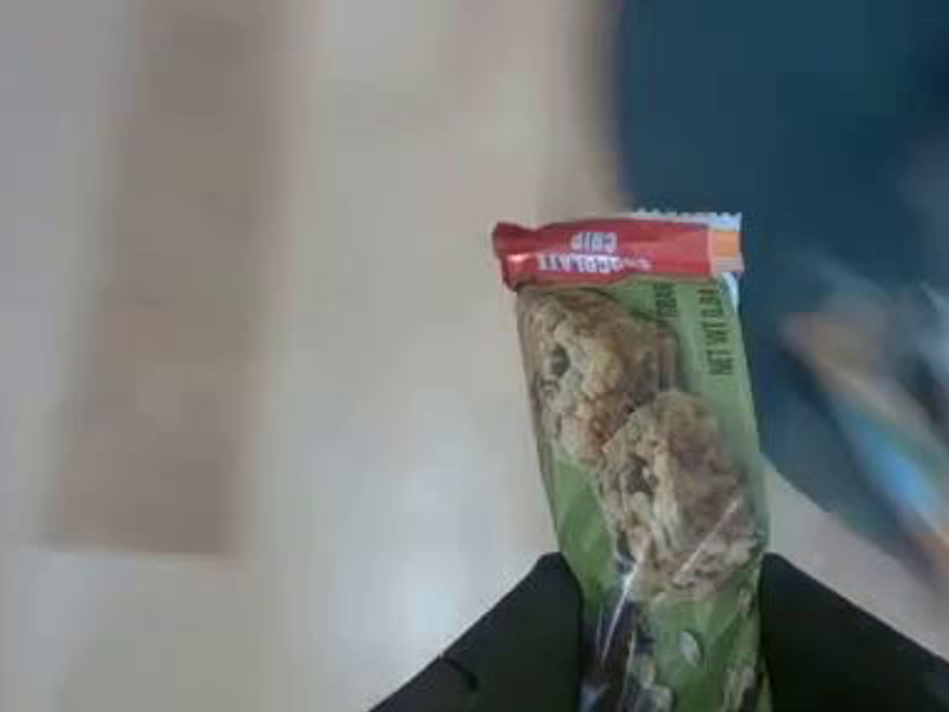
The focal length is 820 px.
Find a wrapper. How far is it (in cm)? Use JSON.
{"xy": [655, 680], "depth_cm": 8.9}
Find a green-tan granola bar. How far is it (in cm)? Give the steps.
Position in the image: (653, 468)
Edge pixels: (569, 564), (768, 544)
Size in the image = sqrt((768 - 569)^2 + (564 - 544)^2) = 200 px
True size: about 2.5 cm
Depth = focal length * true size / size in the image = 820 * 2.5 / 200 = 10.2 cm
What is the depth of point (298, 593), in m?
0.22
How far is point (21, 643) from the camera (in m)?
0.19
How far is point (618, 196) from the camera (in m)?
0.30
